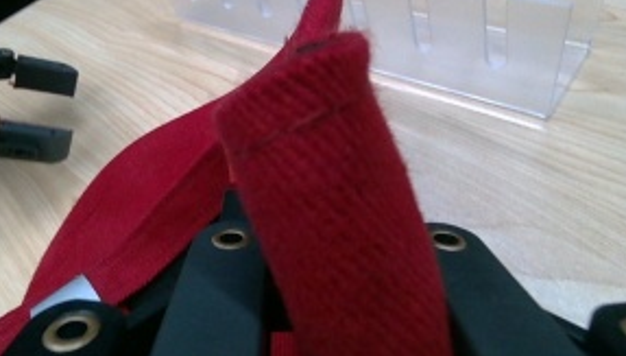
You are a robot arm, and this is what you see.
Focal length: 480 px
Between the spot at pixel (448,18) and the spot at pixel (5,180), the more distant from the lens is the spot at pixel (5,180).
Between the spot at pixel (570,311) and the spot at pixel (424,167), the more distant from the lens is the spot at pixel (424,167).
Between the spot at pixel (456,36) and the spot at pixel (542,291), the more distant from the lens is the spot at pixel (456,36).
